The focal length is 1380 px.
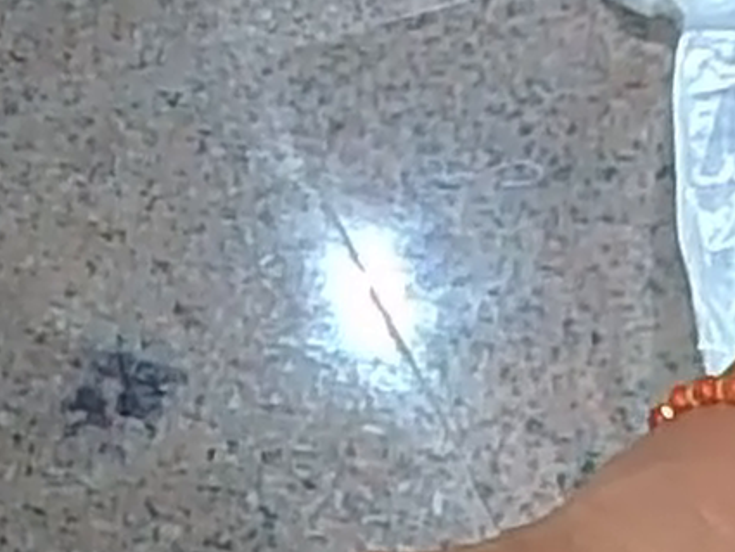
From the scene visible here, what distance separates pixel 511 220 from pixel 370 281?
15.9 cm

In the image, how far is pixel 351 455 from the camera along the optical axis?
1201 mm

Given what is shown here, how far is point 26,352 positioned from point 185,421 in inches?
6.45

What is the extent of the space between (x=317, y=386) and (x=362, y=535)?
0.475 feet

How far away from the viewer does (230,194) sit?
1344 mm

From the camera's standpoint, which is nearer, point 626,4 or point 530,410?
point 530,410

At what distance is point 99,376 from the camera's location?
121.4 centimetres

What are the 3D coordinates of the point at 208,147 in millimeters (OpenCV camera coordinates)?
(-160, -128, 1377)

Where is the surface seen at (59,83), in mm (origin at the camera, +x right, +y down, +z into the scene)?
(-317, -198, 1404)

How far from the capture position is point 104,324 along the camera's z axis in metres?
1.25

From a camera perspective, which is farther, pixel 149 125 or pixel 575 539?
pixel 149 125

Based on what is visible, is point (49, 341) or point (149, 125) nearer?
point (49, 341)

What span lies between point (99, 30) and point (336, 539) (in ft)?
2.05

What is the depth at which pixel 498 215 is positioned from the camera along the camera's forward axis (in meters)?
1.36

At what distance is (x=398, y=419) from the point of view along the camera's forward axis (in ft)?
4.02

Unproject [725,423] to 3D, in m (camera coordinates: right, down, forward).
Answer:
(0.087, 0.036, 0.345)

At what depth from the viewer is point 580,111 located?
1.45 meters

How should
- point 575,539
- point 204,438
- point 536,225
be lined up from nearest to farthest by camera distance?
point 575,539 < point 204,438 < point 536,225

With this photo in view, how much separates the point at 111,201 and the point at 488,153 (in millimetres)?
381

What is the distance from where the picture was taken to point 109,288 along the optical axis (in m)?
1.27

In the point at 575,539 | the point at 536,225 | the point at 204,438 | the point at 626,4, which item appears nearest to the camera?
the point at 575,539

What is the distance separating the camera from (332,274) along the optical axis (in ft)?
4.26

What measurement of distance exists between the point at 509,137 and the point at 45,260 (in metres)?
0.48
